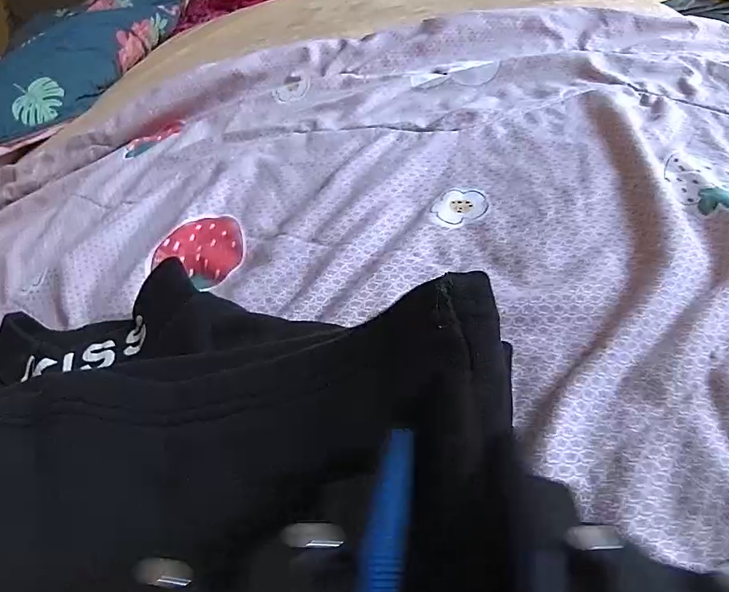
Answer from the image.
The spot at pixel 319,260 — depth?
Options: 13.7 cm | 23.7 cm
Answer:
23.7 cm
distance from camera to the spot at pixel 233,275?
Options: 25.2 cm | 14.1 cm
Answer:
25.2 cm
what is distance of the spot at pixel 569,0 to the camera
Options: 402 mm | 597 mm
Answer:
597 mm
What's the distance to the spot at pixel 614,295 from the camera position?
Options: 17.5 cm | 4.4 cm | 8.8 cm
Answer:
17.5 cm
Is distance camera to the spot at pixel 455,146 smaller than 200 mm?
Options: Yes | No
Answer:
No
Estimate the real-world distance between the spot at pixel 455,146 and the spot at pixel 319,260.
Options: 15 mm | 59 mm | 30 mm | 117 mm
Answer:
117 mm
